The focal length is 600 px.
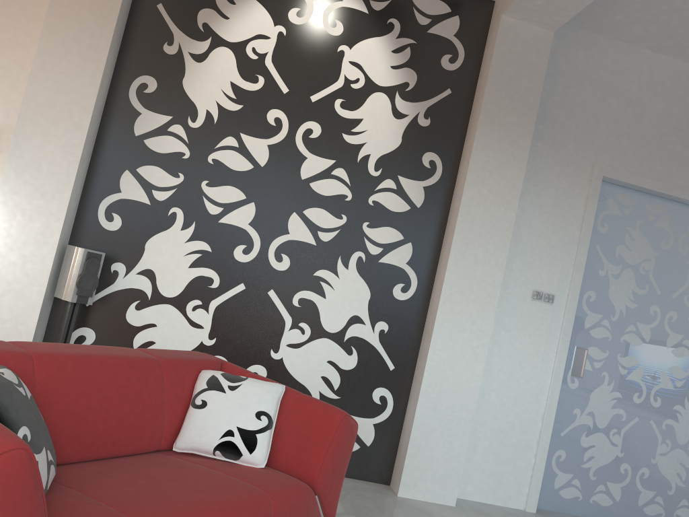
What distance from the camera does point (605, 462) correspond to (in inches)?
174

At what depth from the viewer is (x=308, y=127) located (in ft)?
13.3

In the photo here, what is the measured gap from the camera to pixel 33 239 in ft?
11.7

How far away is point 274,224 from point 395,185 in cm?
88

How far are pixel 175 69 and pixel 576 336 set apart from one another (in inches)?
134

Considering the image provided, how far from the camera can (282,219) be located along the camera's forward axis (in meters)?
4.00

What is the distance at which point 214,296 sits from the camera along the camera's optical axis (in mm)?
3912

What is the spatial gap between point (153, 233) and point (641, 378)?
3690mm

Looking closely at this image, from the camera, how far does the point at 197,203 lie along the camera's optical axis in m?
3.91

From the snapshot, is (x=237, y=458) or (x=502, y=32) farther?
(x=502, y=32)

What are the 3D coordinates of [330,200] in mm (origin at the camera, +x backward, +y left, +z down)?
(-4062, 98, -396)

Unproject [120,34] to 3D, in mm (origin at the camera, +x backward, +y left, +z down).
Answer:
(-3824, 1434, -1434)

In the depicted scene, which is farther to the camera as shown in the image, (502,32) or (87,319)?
(502,32)

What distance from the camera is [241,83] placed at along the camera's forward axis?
3.99 m

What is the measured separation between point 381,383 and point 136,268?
1.79 meters

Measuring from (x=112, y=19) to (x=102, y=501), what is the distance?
2960 mm

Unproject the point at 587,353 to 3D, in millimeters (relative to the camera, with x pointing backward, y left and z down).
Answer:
(-4434, -1807, 707)

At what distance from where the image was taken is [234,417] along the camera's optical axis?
256 centimetres

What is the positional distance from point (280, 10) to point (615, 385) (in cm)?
363

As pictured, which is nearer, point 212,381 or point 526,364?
point 212,381

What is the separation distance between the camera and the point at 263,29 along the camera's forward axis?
402 cm

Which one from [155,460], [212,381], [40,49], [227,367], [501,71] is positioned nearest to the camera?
[155,460]

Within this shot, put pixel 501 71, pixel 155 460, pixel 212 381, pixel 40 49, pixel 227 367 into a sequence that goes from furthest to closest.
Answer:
pixel 501 71 > pixel 40 49 > pixel 227 367 > pixel 212 381 > pixel 155 460
